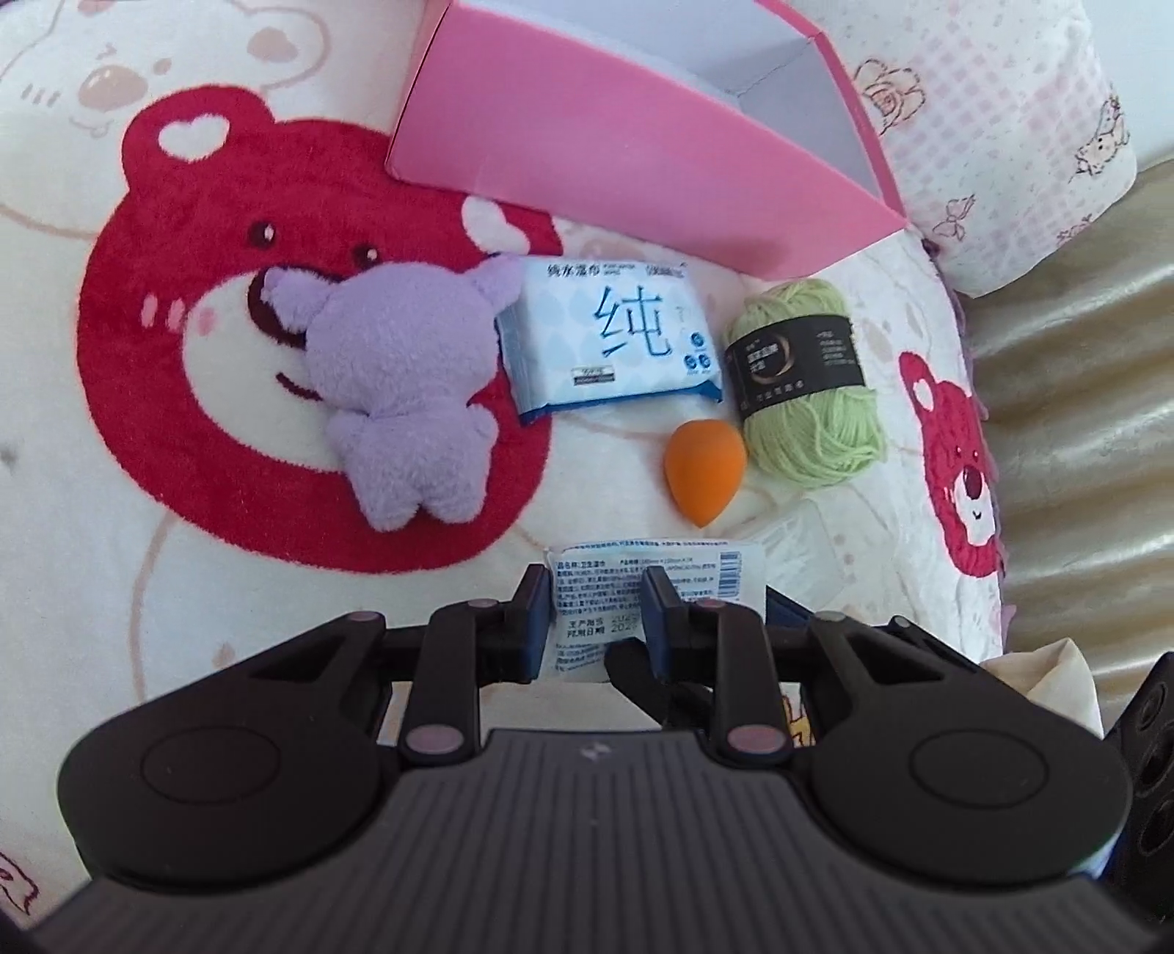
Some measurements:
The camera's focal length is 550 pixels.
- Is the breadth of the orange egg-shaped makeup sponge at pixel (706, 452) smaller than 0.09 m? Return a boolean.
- true
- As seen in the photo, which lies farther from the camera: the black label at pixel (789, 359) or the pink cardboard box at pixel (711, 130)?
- the black label
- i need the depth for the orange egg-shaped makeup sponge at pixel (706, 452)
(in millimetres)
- about 256 mm
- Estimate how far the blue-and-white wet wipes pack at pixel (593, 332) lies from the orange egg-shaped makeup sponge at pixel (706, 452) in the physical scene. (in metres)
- about 0.078 m
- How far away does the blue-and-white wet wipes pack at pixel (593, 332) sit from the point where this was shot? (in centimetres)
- about 25.8 cm
